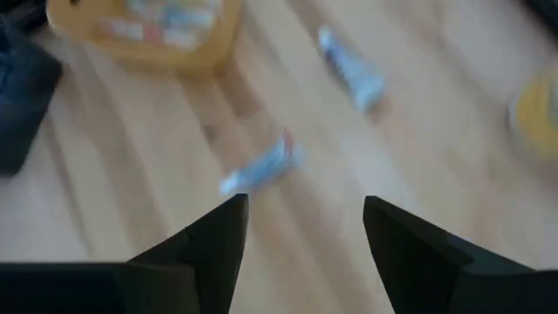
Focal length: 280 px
| the tube @ (350, 64) lateral position vs fingertips (centimetres; count right as positive) | 7.0 |
| fingers to the tube @ (350, 64) forward along the tool axis (centimetres) | 24.5 |
